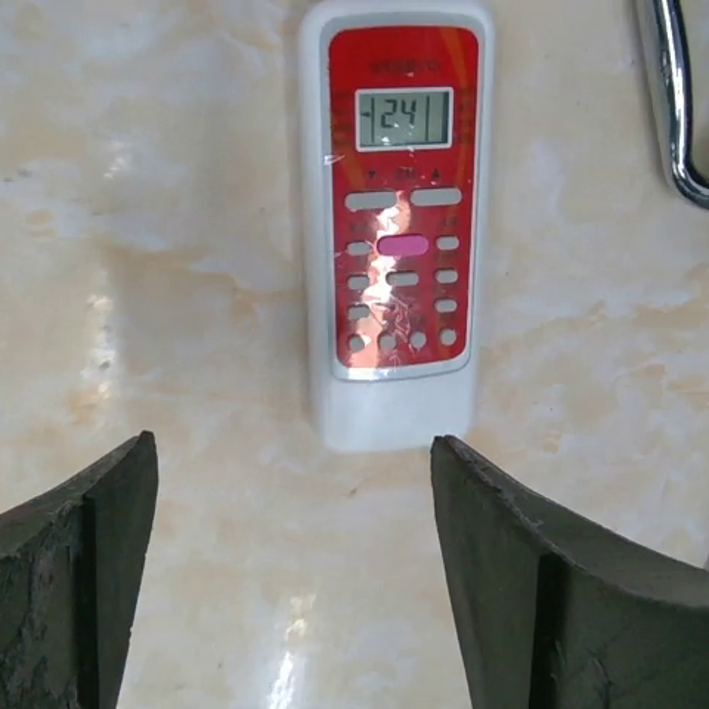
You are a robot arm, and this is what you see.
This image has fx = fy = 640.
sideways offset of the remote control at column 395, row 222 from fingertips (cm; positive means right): 2.9
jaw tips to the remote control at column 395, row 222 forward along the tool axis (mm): 70
